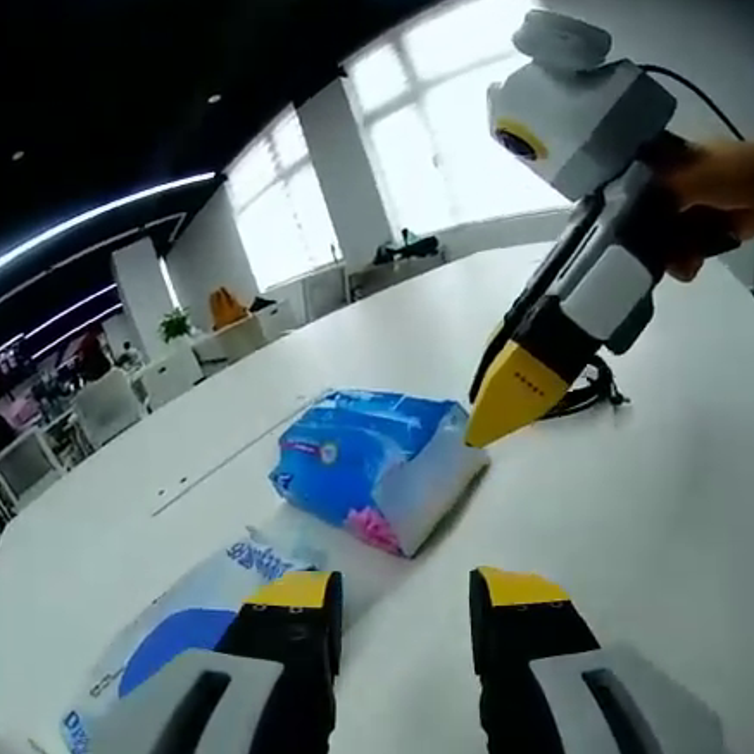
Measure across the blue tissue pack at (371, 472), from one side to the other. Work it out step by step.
True span: about 9.3 cm
Opposite edges: (343, 528), (411, 396)
Apparent span = sqrt((411 - 343)^2 + (528 - 396)^2) = 148 px
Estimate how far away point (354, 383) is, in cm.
47.9
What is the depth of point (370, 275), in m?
2.733
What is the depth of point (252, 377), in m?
0.724
